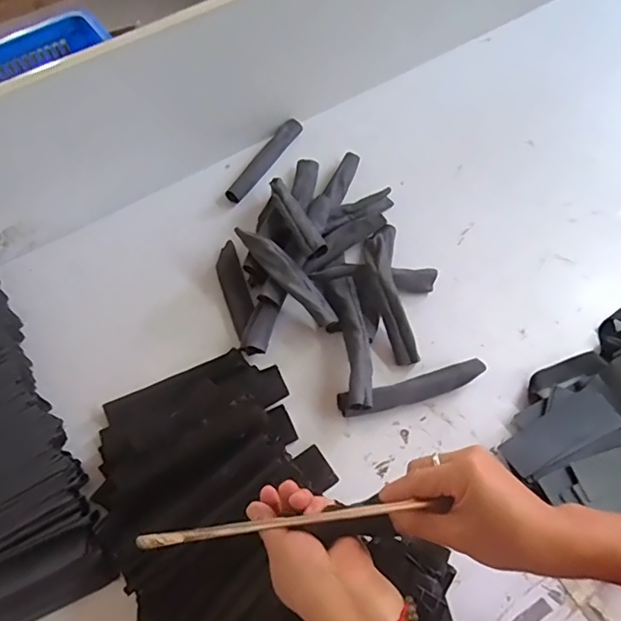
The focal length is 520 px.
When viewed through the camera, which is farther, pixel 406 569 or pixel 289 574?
pixel 406 569

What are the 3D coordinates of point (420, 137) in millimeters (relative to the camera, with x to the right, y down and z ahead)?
(199, -312, 939)

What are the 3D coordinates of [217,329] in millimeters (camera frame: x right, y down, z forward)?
(-132, 27, 737)

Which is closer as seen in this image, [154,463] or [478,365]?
[154,463]

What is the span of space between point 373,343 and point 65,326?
17.67 inches

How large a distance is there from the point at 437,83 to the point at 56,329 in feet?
2.650

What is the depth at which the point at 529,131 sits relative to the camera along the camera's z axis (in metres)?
0.908

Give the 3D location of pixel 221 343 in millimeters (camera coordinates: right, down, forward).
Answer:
(-125, 46, 728)

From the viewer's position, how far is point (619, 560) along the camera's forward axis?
0.341 metres

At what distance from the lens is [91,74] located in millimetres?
791

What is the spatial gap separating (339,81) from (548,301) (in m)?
0.971

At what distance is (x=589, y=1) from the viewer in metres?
1.053

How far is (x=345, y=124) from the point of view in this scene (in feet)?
3.236

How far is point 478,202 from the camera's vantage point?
2.725 feet

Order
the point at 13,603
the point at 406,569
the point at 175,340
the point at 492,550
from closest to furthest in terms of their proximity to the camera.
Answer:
the point at 492,550, the point at 406,569, the point at 13,603, the point at 175,340

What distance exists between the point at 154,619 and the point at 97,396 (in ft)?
0.942

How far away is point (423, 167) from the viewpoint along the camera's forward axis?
893 millimetres

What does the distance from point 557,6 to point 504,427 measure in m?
0.880

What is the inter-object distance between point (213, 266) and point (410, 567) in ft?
1.584

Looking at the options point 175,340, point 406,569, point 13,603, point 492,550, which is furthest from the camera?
point 175,340

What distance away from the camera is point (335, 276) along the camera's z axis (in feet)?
2.372

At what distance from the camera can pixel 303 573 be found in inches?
14.93

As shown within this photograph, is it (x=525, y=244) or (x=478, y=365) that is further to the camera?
(x=525, y=244)
